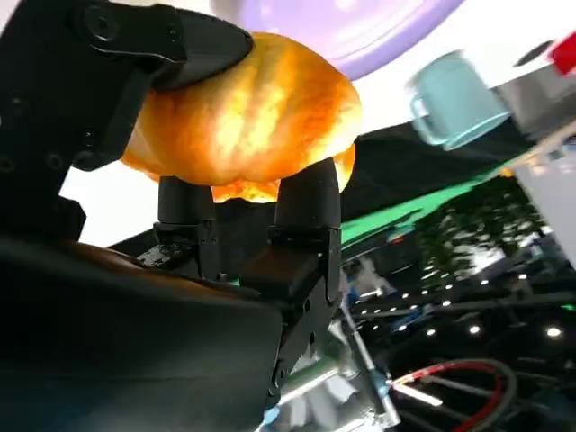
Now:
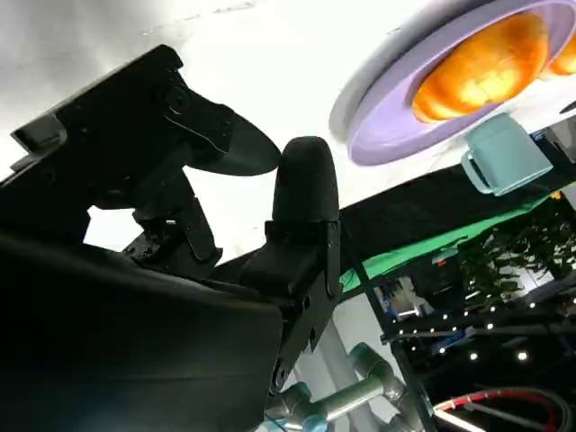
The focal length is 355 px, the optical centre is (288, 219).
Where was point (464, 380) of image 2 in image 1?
[422, 354]
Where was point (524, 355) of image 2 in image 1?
[476, 329]
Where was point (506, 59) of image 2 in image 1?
out of view
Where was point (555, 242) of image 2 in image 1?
[505, 221]
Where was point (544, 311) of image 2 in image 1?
[494, 288]
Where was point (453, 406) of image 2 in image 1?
[411, 379]
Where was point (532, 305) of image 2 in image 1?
[483, 282]
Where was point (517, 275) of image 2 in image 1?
[470, 254]
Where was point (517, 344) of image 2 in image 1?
[470, 319]
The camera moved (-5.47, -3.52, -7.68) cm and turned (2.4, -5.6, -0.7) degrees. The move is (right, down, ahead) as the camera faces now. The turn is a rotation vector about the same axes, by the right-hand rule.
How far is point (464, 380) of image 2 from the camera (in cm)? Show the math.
Match in image 1: (422, 354)
Lens distortion: small
Without the rotation = (422, 354) rotated by (-2.4, 5.6, 0.7) degrees = (464, 380)
Parallax in x = 464 - 464 = 0 px, too small to triangulate
Depth by eye: about 454.9 cm
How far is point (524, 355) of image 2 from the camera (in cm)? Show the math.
Match in image 1: (476, 329)
Lens distortion: small
Without the rotation = (476, 329) rotated by (-2.4, 5.6, 0.7) degrees = (525, 355)
Parallax in x = 525 - 524 = 1 px, too small to triangulate
Depth by eye: about 419.4 cm
